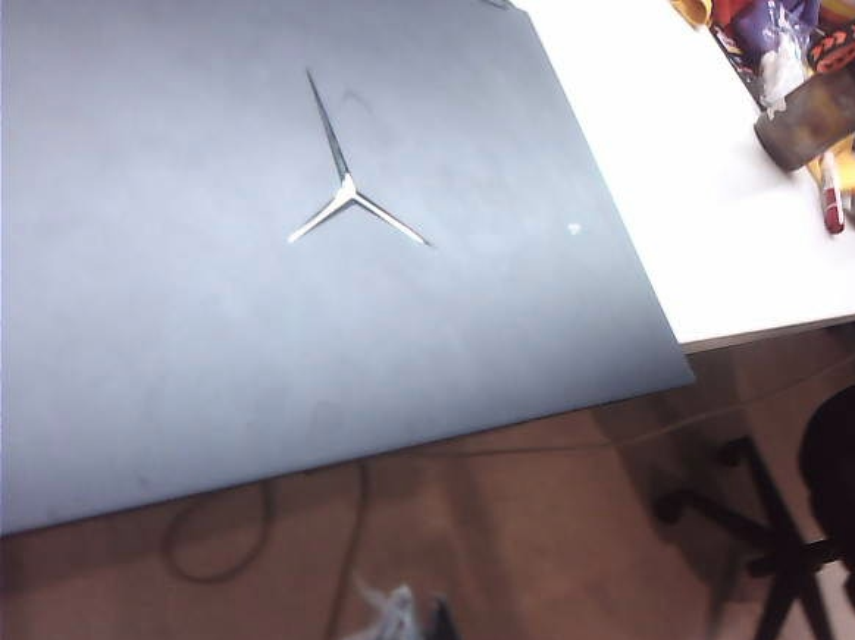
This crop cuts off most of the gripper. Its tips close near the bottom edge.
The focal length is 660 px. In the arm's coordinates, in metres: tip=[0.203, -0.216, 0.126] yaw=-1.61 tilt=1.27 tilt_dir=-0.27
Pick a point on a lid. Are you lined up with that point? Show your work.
Lid: at (222, 325)
Where the gripper would land if lowered straight down: below the picture
Error right in the picture ≈ -0.026 m
Error up in the picture ≈ 0.095 m
Picture right, in the arm's axes = (cos(yaw), sin(yaw)) = (cos(-1.61), sin(-1.61)) = (-0.039, -0.999)
Picture up, in the arm's axes = (-sin(yaw), cos(yaw)) = (0.999, -0.039)
Move = error right × picture right + error up × picture up = -0.026 × (-0.039, -0.999) + 0.095 × (0.999, -0.039) = (0.096, 0.022) m
New position = tip + move = (0.203, -0.216) + (0.096, 0.022) = (0.299, -0.194) m
Distance to move = √(0.096² + 0.022²) = 0.098 m
Lined up (within 0.02 m)? 0.098 ≥ 0.02, so no
